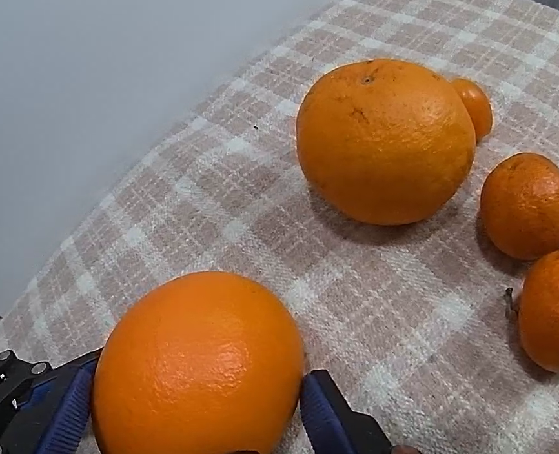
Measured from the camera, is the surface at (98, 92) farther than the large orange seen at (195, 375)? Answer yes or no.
Yes
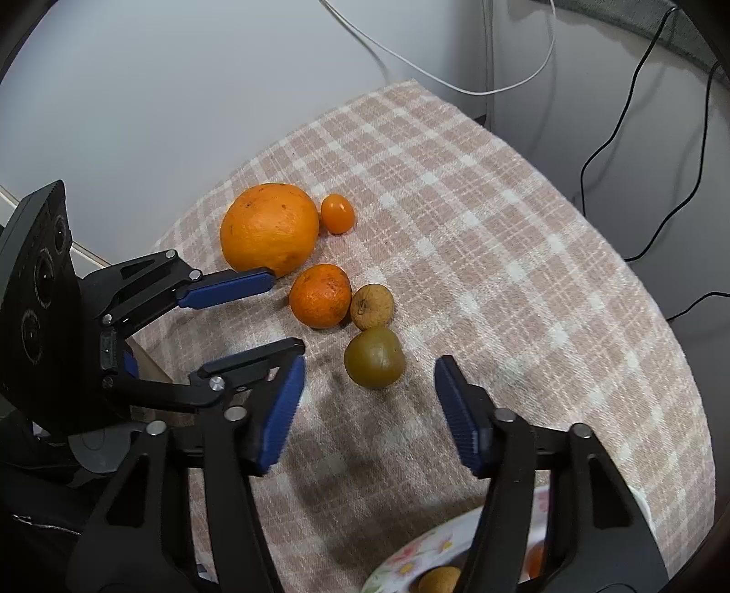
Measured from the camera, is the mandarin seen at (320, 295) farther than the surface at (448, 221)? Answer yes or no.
No
